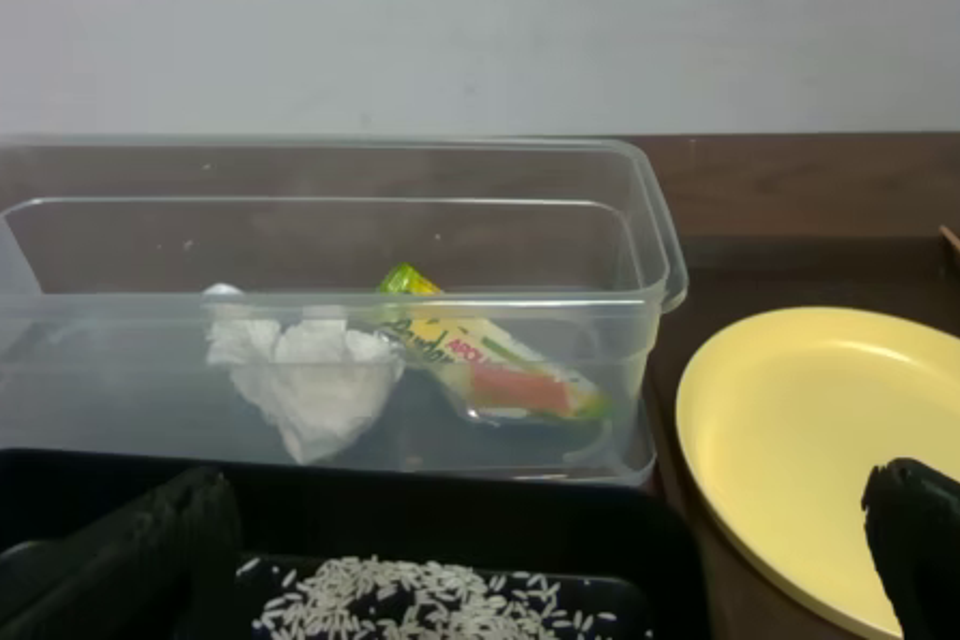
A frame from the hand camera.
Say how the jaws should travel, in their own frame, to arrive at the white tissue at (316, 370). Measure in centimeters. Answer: 8.5 centimeters left, 7.9 centimeters down and 14.1 centimeters forward.
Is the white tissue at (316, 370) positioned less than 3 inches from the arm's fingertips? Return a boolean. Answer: False
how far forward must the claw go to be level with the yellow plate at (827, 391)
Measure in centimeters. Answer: 21.0 centimeters.
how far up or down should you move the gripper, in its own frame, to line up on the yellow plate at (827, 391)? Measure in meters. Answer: 0.141 meters down.
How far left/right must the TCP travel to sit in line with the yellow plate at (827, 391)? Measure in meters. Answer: 0.139 meters right.
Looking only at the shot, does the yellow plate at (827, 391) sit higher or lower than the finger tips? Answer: Higher.
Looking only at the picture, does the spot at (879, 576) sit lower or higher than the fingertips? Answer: Lower.
